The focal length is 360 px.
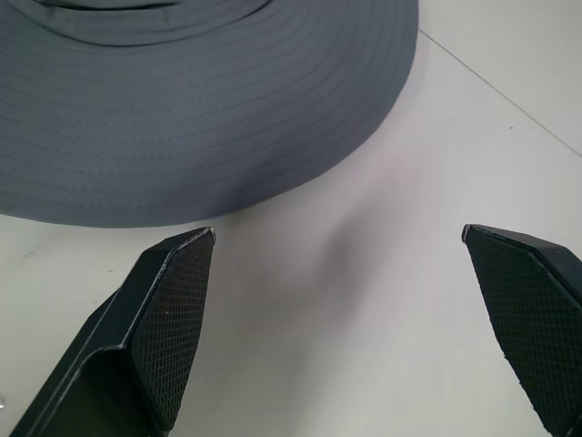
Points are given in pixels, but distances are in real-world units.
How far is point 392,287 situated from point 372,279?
0.011 metres

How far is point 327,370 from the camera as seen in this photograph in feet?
0.510

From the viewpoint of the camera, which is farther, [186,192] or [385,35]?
[385,35]

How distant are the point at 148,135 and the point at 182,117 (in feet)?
0.050

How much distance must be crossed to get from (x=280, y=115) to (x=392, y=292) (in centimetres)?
9.9

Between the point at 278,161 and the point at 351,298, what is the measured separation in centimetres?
7.2

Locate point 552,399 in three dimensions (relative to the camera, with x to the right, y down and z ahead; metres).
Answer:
(0.051, 0.035, 0.068)

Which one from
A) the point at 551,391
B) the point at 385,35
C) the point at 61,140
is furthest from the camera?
the point at 385,35

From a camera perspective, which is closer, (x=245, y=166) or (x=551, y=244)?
(x=551, y=244)

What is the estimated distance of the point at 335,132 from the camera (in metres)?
0.169

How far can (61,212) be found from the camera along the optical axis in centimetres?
12.9

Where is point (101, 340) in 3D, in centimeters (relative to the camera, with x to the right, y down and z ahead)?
(-2.9, 1.9, 5.6)

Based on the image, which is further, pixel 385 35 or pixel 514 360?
pixel 385 35

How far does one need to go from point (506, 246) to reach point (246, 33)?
5.50 inches

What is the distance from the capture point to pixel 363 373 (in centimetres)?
16.0

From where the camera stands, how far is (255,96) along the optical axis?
0.514ft

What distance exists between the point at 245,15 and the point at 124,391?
0.161 metres

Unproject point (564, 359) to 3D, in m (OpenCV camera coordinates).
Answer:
(0.051, 0.026, 0.065)

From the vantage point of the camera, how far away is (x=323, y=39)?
0.177 metres

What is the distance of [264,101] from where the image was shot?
15.7 centimetres

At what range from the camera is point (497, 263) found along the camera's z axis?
0.085 metres

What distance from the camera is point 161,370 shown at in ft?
0.210

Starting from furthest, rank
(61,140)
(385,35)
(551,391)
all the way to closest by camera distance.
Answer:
(385,35)
(61,140)
(551,391)
